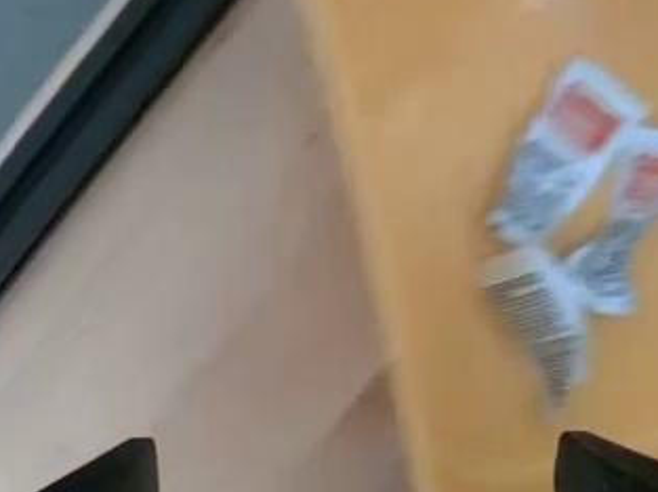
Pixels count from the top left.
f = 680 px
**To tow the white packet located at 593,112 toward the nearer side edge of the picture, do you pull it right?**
yes

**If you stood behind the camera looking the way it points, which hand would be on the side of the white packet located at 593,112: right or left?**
right

